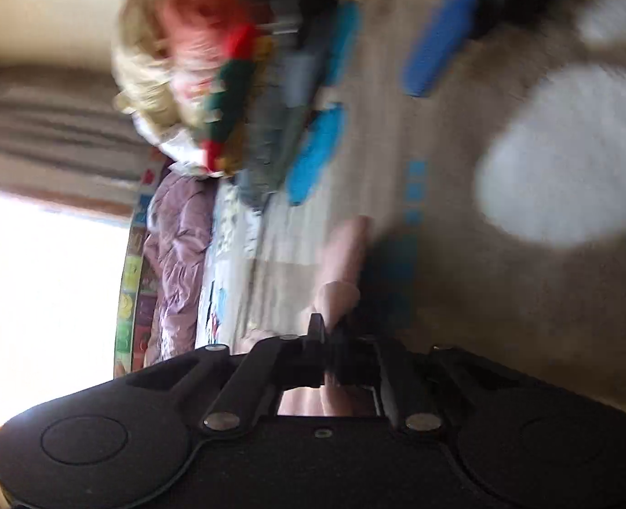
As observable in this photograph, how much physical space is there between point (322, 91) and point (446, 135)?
0.690ft

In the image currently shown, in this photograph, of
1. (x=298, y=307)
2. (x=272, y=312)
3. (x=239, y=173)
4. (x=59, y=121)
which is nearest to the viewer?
(x=298, y=307)

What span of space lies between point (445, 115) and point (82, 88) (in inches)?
84.64

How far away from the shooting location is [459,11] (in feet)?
0.320

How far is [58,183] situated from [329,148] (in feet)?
6.253

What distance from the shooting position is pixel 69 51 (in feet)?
4.192

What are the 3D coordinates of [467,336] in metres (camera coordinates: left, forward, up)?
(-0.055, 0.111, -0.030)

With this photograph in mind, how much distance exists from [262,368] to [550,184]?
4.02 inches

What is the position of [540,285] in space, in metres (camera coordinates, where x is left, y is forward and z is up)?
(-0.070, 0.087, -0.010)

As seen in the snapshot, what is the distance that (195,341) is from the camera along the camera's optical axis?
135.4 cm

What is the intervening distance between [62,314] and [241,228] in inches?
65.65

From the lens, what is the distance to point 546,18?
8.1cm

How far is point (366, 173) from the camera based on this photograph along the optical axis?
7.83 inches

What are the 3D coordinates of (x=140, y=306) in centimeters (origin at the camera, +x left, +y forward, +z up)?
(92.4, 163.7, -28.2)

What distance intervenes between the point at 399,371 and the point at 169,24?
67.1cm

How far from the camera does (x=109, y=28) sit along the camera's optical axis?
1160 millimetres

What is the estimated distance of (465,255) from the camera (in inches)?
4.67

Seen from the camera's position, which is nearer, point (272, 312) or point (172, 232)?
point (272, 312)

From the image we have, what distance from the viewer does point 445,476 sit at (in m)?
0.046

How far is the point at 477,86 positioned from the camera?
11.8cm

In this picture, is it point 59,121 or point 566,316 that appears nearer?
point 566,316

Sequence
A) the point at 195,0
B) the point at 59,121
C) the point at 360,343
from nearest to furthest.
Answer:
the point at 360,343, the point at 195,0, the point at 59,121

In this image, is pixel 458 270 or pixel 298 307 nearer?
pixel 458 270
